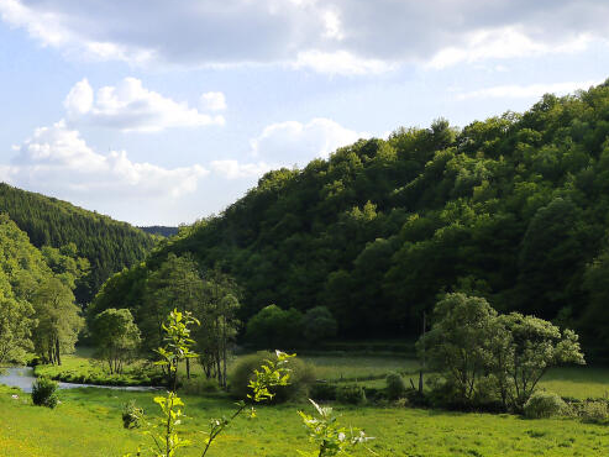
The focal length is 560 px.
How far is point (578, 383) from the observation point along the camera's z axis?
183ft

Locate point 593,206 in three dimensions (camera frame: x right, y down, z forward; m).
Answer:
(39.38, -2.58, 89.34)

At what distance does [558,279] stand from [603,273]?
1362 centimetres

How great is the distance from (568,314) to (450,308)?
115ft

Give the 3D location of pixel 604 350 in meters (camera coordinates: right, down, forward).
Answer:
(32.97, 14.21, 70.90)

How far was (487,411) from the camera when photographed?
49849 millimetres

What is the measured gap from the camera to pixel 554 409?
46378 mm

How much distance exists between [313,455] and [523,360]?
49.3 m

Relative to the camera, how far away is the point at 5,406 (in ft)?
116

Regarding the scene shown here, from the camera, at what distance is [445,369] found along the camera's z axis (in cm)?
5282

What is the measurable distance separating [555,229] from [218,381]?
5344 cm

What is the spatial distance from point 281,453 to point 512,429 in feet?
56.4

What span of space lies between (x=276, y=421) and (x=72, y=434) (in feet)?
58.6

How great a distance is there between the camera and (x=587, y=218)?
290ft

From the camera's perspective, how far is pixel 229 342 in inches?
2674

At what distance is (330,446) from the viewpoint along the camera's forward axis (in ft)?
13.1

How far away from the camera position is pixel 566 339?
49668 mm

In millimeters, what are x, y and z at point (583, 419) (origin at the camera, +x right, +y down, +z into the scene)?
(19702, 14159, 44888)
